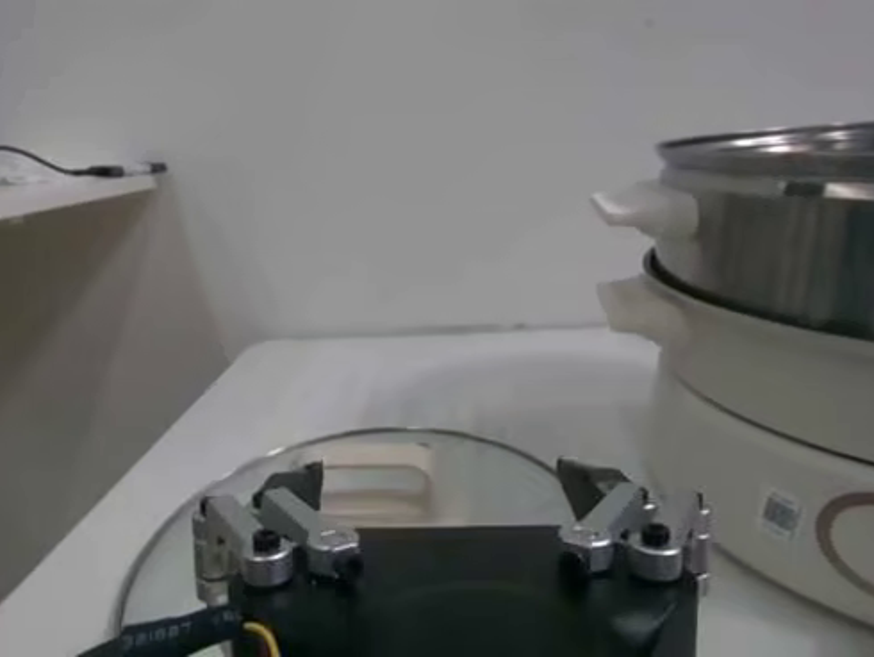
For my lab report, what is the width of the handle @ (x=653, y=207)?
5.0 centimeters
